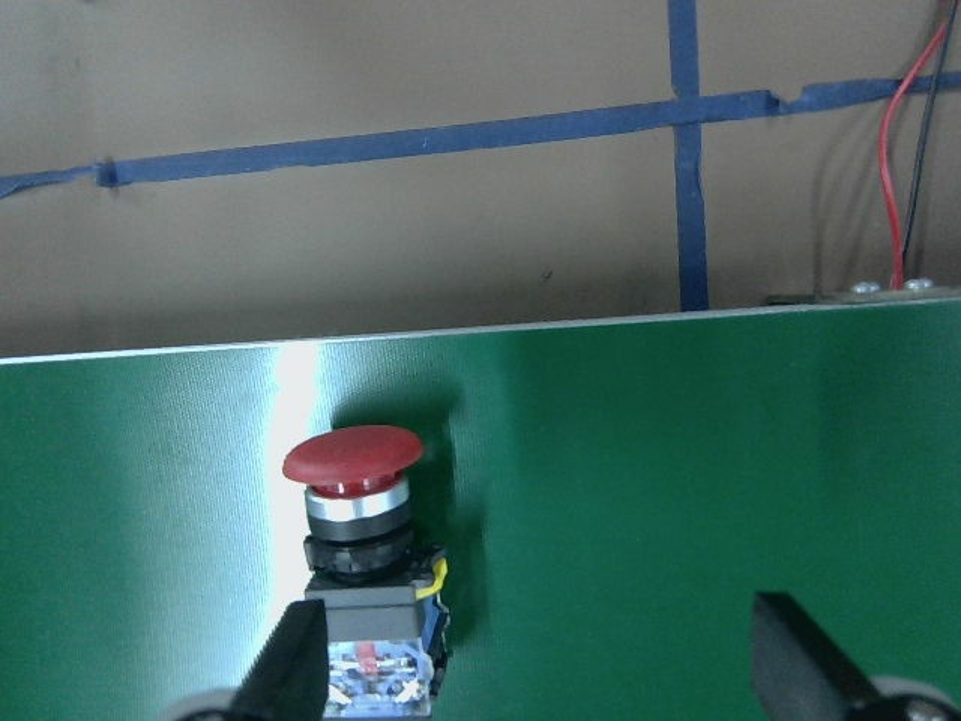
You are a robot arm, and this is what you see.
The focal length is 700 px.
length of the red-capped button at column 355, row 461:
0.039 m
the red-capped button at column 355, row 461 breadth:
0.021 m
